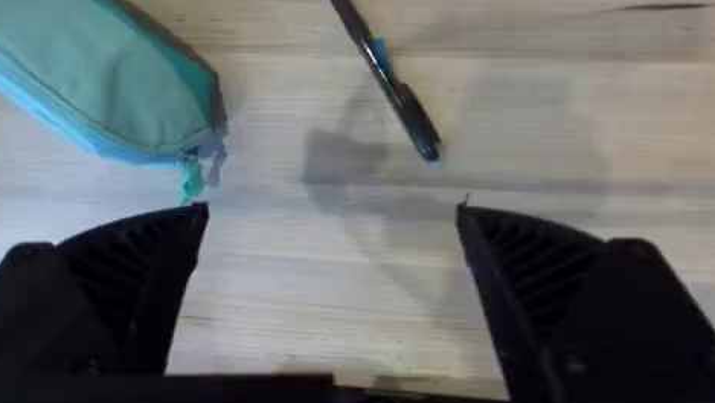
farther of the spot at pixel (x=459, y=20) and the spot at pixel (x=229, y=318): spot at pixel (x=229, y=318)
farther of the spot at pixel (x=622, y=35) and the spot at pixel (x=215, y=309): spot at pixel (x=215, y=309)
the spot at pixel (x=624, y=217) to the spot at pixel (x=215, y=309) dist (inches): 11.7
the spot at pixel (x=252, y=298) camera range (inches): 16.6
